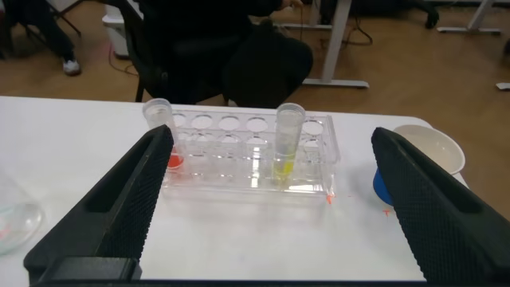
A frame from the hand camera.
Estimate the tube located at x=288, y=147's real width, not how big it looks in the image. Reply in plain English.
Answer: The tube located at x=288, y=147: about 1.0 in.
